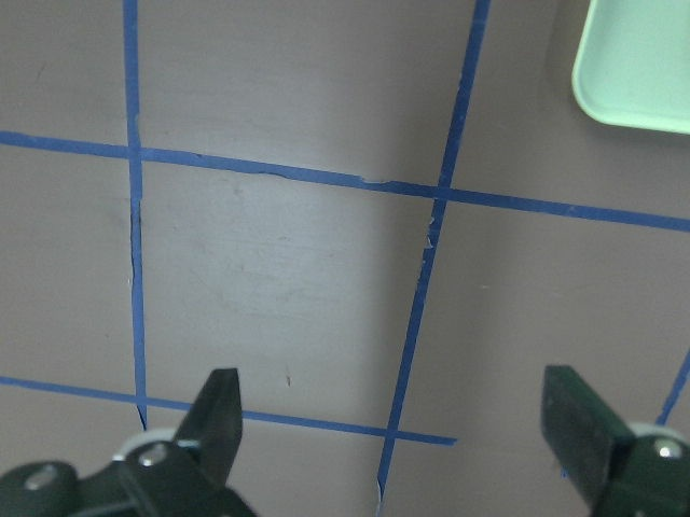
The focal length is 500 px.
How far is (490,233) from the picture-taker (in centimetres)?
39.7

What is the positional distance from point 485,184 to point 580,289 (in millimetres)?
121

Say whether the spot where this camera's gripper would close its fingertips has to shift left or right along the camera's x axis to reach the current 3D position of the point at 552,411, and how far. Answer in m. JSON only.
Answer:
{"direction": "right", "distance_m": 0.043}

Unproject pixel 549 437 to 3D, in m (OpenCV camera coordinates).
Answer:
(0.054, 0.050, 0.139)

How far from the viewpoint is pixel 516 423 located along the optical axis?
1.519 ft

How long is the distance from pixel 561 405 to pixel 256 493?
1.489 feet

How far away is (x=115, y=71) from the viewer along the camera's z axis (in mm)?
365

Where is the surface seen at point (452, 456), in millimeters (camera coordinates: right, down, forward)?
(94, 190, 480)

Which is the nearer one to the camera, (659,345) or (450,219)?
(450,219)

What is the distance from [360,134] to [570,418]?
0.286m

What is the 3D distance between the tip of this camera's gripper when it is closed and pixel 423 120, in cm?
25.4

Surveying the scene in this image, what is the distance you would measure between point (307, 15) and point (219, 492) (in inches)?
13.17

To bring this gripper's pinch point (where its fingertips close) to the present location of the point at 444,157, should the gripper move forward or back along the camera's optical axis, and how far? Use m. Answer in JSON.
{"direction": "forward", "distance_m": 0.218}

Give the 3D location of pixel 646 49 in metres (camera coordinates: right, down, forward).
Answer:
(0.200, -0.142, 0.343)

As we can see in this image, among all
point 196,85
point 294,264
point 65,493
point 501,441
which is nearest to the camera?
point 65,493

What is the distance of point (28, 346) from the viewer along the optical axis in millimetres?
456

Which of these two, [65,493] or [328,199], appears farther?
[328,199]

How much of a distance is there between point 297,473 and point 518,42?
0.426 metres

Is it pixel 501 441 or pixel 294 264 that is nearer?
pixel 294 264

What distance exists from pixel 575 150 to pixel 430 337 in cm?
18.8

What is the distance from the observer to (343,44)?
352mm

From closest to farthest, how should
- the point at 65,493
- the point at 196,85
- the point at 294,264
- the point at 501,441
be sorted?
the point at 65,493, the point at 196,85, the point at 294,264, the point at 501,441

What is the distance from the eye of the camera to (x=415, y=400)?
458 millimetres

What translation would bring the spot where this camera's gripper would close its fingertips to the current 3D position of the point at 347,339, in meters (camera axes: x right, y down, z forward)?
(-0.017, 0.033, 0.278)

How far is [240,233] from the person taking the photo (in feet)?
1.330

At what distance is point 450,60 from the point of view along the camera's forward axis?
1.157 ft

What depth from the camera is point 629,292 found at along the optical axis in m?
0.410
